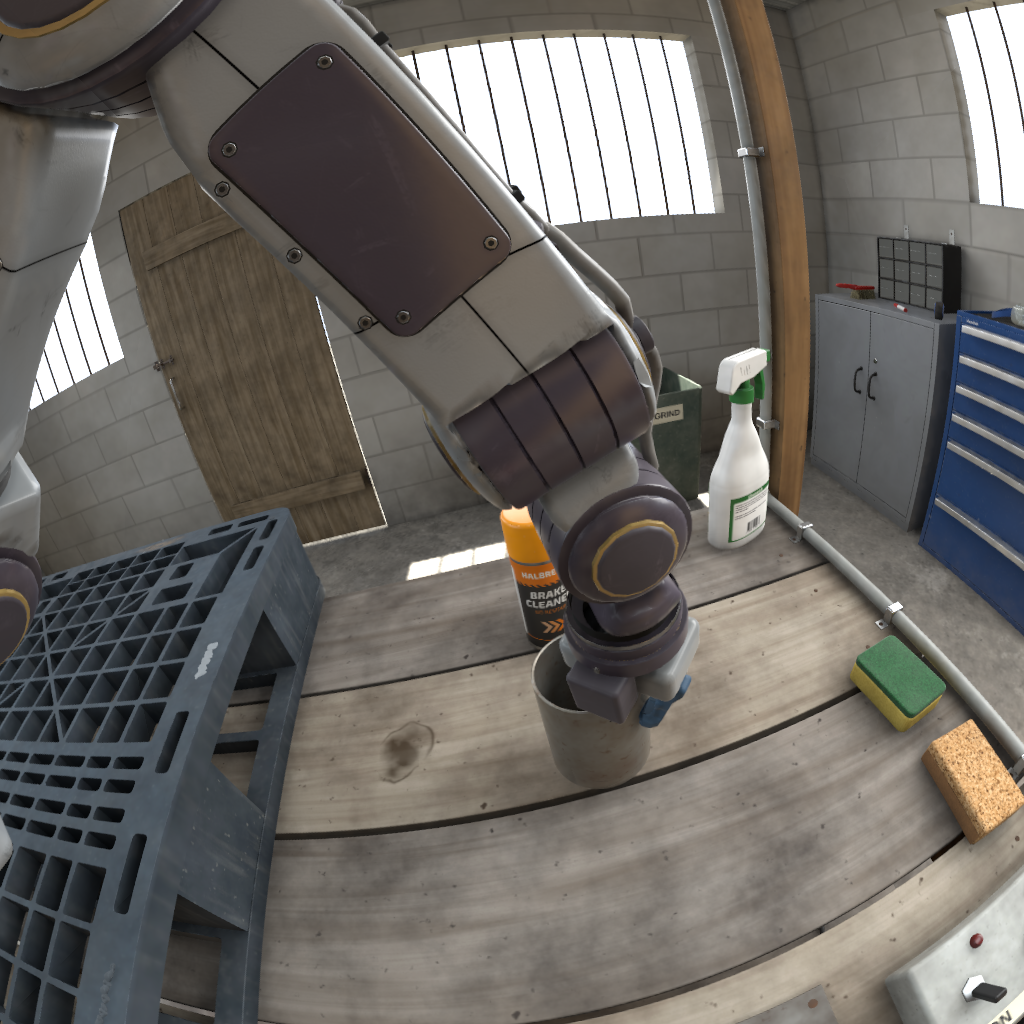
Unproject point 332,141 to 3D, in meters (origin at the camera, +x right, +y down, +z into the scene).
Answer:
(-0.043, -0.089, 0.089)

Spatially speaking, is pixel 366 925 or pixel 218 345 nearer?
pixel 366 925

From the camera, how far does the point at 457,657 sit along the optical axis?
57.7 centimetres

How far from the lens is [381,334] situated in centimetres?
12.5

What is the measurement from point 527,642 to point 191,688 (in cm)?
38.0

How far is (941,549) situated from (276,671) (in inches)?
86.33

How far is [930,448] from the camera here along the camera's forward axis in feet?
4.769

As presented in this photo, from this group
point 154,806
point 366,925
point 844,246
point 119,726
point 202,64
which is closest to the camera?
point 202,64

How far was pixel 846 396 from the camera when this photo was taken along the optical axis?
6.121 feet

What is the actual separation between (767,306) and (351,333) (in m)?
1.897

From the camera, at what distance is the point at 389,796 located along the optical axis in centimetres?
41.8

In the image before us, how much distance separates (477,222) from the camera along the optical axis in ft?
0.369

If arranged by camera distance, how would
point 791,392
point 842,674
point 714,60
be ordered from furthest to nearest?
point 714,60
point 791,392
point 842,674

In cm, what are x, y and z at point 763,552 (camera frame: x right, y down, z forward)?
(35.4, 5.7, 63.1)

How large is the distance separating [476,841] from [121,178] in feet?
9.322

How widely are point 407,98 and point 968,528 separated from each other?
6.869ft

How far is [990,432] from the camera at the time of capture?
1.075 m

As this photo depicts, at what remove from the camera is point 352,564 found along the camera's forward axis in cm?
227.5

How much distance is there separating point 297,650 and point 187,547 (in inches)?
10.34

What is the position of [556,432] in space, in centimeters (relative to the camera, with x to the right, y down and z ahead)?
(1.4, -2.5, 15.3)

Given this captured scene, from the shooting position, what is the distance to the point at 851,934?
0.685ft

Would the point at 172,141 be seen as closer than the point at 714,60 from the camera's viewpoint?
Yes
